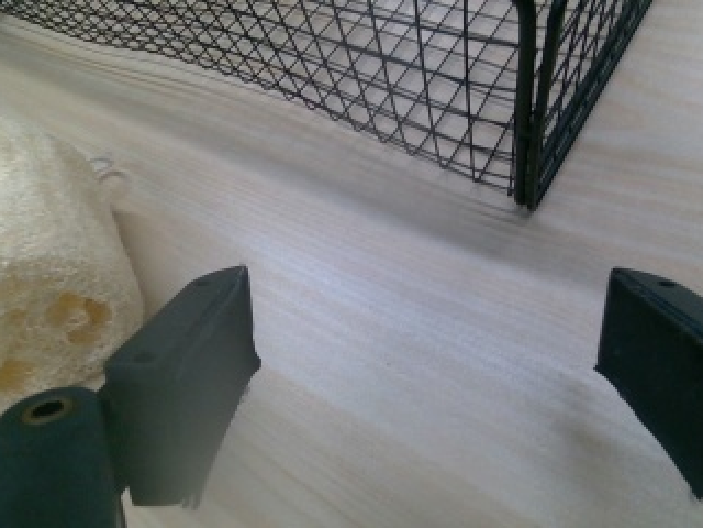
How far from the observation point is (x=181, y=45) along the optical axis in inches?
9.84

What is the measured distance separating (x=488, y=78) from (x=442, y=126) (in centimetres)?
2.8

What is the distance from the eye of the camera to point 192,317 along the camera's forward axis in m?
0.080

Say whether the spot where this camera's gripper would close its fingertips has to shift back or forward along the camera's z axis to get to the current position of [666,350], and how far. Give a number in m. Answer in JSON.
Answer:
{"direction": "back", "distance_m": 0.036}

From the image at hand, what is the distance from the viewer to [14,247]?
0.429 feet

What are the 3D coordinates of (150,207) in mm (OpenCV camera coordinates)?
(-82, -23, 202)

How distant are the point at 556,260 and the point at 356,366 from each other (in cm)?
7.0

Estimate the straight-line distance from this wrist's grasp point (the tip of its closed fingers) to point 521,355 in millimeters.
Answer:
44

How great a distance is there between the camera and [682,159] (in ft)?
0.483

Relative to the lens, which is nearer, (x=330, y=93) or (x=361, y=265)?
(x=361, y=265)

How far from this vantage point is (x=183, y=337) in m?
0.074

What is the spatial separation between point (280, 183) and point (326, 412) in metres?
0.090

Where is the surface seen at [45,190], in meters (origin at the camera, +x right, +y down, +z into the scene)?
(-0.093, -0.022, 0.151)

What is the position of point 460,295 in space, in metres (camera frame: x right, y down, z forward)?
(0.034, 0.010, 0.147)

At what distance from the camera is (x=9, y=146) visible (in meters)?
0.159

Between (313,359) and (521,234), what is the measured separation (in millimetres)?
78

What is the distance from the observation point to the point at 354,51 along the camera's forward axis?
0.211 metres

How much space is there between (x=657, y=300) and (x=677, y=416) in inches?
0.76

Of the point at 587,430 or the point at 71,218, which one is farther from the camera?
the point at 71,218

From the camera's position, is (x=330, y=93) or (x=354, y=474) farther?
(x=330, y=93)

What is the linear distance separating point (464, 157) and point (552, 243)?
1.80 inches

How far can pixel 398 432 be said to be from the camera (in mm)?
134

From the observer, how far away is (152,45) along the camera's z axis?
0.843ft

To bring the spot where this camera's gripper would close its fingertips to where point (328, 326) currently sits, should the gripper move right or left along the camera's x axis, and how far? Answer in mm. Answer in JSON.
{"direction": "left", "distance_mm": 24}

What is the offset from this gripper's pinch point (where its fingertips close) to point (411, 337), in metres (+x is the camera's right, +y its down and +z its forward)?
(0.002, 0.016, 0.034)

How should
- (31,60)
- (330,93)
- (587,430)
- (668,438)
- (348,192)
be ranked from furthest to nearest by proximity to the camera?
(31,60), (330,93), (348,192), (587,430), (668,438)

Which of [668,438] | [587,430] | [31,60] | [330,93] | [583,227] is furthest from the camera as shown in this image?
[31,60]
